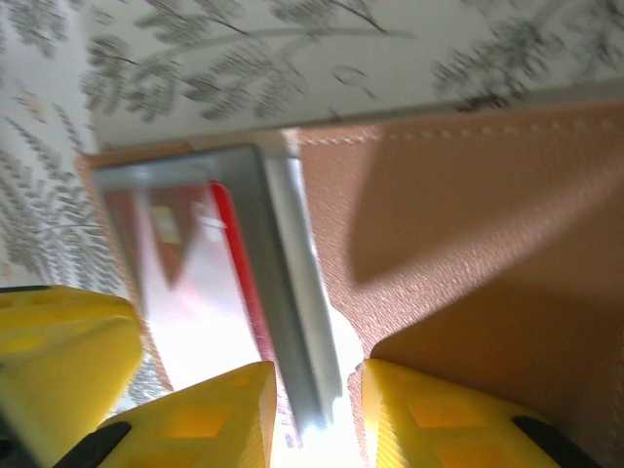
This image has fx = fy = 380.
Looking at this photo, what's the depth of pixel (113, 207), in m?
0.118 metres
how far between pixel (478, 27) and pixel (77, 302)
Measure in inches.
5.5 inches
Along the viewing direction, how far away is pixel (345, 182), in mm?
74 millimetres
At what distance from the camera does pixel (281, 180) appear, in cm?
8.3 centimetres
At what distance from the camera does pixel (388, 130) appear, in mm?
67 millimetres
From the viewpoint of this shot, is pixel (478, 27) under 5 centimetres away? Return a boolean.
false
